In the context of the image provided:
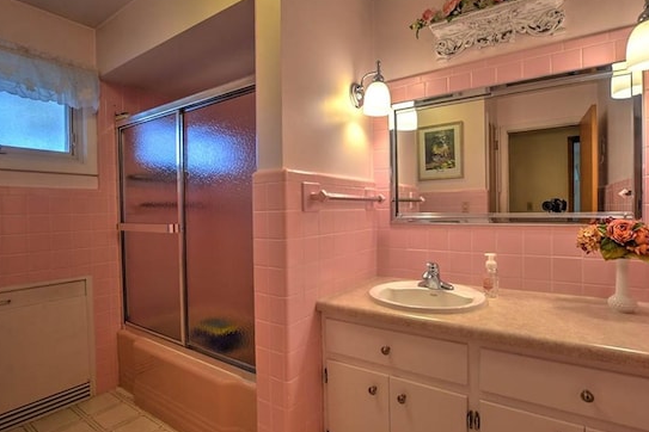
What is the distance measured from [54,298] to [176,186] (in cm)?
95

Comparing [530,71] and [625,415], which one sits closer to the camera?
[625,415]

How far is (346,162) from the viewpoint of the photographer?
1.65 metres

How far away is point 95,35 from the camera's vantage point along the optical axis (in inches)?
80.8

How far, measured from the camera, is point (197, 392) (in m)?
1.62

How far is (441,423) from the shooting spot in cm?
119

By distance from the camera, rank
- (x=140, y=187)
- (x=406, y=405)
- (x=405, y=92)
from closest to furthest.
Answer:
(x=406, y=405) < (x=405, y=92) < (x=140, y=187)

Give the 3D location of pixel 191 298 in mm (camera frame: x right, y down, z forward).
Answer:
(-739, 461, 1856)

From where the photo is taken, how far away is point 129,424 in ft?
5.83

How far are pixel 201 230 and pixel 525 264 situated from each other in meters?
1.59

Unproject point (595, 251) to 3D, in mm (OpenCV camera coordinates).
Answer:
(1031, 134, 1311)

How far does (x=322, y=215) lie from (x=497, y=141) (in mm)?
896

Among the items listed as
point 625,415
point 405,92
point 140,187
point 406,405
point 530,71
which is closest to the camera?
point 625,415

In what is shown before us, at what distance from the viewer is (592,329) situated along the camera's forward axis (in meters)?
1.06

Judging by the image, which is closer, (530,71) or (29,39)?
(530,71)

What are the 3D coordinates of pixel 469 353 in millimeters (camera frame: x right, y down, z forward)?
(481, 460, 1137)

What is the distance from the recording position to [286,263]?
1.26m

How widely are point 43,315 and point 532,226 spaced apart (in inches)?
101

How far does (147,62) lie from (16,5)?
70 cm

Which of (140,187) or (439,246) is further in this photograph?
(140,187)

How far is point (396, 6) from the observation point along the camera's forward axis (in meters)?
1.80

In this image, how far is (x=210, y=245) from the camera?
1.78m

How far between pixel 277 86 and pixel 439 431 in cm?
138
